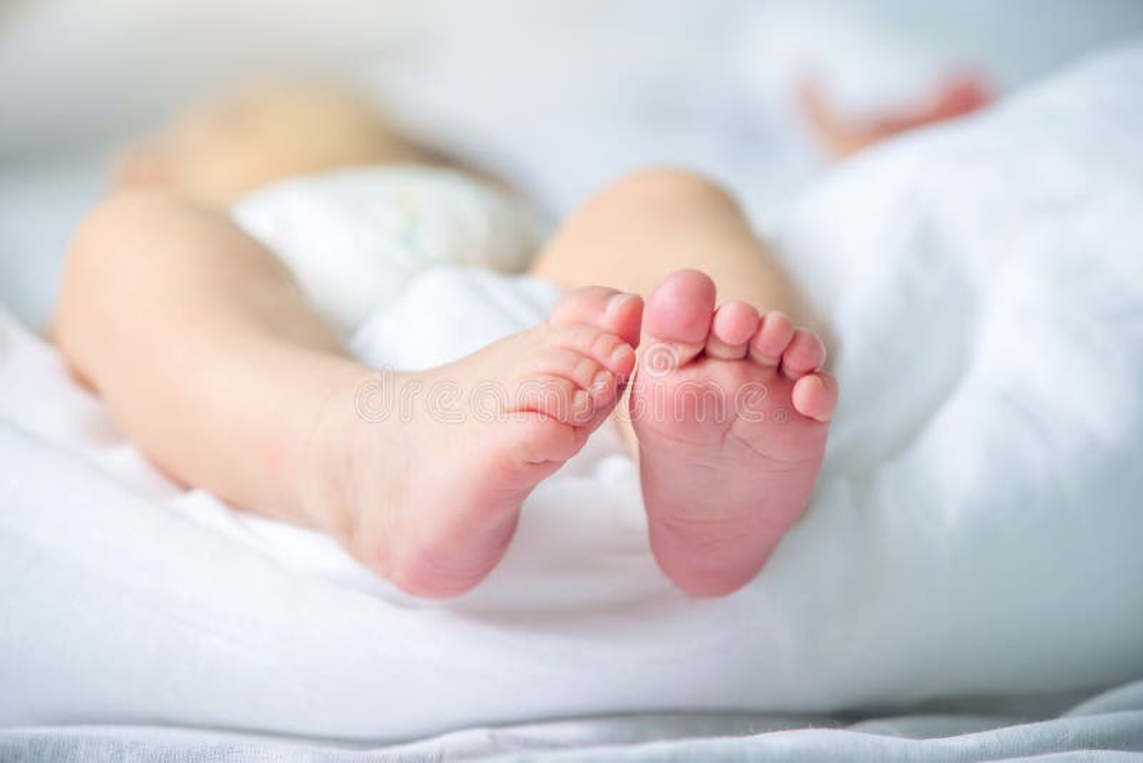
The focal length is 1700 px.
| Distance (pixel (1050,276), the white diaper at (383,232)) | 23.7 cm |
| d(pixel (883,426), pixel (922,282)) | 7.3 cm |
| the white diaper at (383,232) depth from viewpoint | 62.6 cm |
